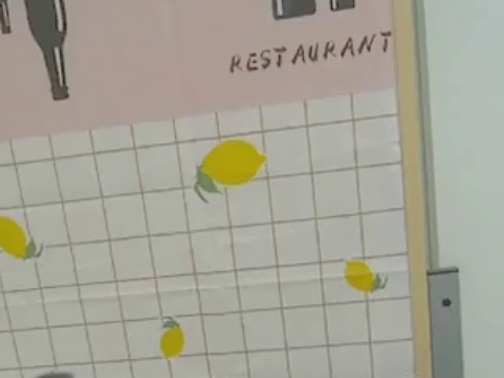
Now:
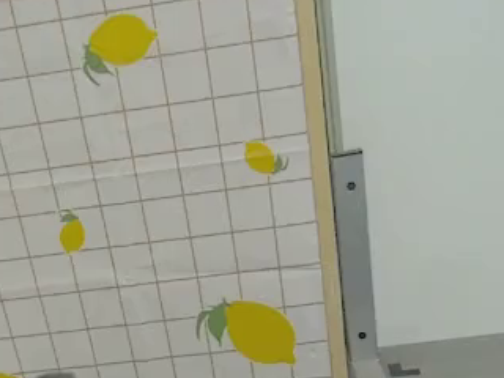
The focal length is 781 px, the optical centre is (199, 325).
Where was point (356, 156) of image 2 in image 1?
[452, 274]
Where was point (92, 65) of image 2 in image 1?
[202, 184]
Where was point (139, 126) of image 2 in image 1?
[243, 242]
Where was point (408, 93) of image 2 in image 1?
out of view
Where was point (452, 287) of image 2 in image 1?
out of view
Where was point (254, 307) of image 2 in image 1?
out of view
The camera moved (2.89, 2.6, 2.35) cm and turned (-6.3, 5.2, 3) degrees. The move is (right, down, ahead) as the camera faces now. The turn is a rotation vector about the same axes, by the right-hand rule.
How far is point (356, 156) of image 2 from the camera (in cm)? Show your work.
Match in image 1: (452, 274)
Lens distortion: small
With the camera's turn undone = (452, 274) rotated by (6.3, -5.2, -3) degrees = (373, 178)
Parallax in y = 178 - 156 = 22 px
Pixels from centre = 178 - 325 = -147 px
Depth = (focal length * move down - pixels from centre * move ahead) / parallax = (781 * 2.6 - (-147) * 2.35) / 22 = (2030.6 - (-345.45)) / 22 = 2376.05 / 22 = 108.0 cm
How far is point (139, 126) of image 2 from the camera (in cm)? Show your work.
Match in image 1: (243, 242)
Lens distortion: small
With the camera's turn undone = (243, 242) rotated by (6.3, -5.2, -3) degrees = (165, 153)
Parallax in y = 153 - 126 = 27 px
Pixels from centre = 153 - 325 = -172 px
Depth = (focal length * move down - pixels from centre * move ahead) / parallax = (781 * 2.6 - (-172) * 2.35) / 27 = (2030.6 - (-404.2)) / 27 = 2434.8 / 27 = 90.2 cm
